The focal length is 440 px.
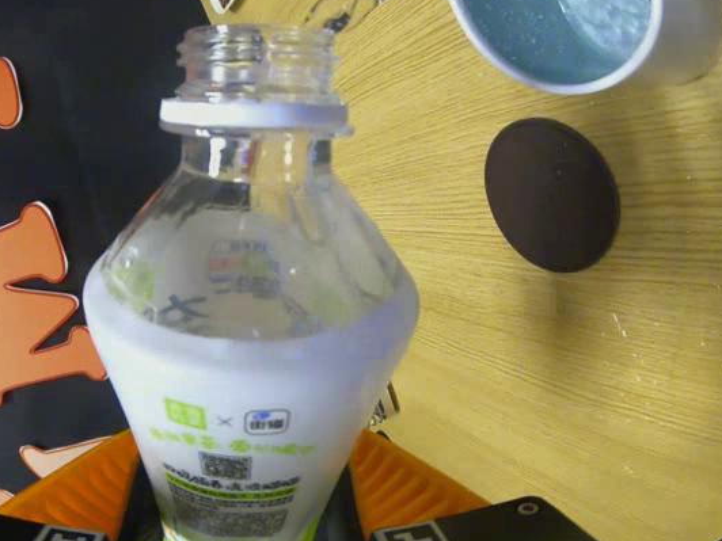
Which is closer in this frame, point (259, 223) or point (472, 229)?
point (259, 223)

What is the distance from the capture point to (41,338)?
604mm

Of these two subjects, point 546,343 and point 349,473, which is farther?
point 546,343

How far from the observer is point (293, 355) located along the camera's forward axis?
2.59 inches

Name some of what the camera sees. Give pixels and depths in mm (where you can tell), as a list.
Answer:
- wooden table (692, 326)
- clear plastic bottle (247, 300)
- dark round coaster (553, 194): 283 mm

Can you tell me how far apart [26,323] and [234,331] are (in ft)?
2.47

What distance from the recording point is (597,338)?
290mm

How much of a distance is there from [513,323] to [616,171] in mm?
178

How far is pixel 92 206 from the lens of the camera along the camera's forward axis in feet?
2.01

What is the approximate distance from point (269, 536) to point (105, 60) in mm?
789

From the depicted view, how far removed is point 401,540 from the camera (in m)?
0.08

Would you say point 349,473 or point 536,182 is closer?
point 349,473

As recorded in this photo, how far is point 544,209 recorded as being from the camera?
0.29 metres

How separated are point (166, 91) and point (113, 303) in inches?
28.25

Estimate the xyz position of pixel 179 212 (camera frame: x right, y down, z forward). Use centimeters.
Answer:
(-3.1, -1.1, 7.1)

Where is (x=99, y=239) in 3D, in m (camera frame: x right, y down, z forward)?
(-0.416, -0.053, 0.625)

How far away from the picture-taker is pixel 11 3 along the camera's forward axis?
1.536ft

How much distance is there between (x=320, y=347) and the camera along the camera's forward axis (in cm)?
6.8
